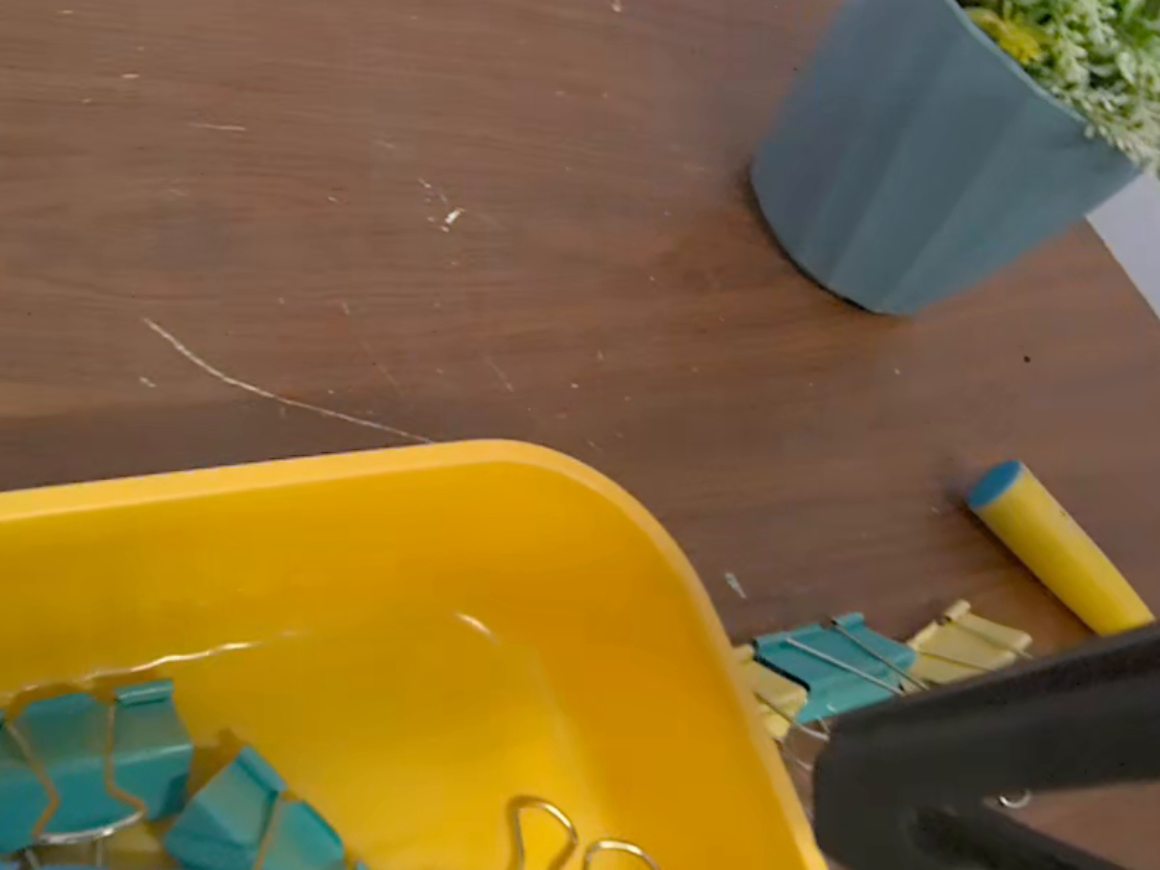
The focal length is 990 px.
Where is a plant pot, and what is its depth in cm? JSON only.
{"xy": [927, 167], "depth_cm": 37.5}
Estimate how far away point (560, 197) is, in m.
0.41
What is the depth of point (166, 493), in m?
0.20
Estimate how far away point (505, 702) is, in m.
0.28
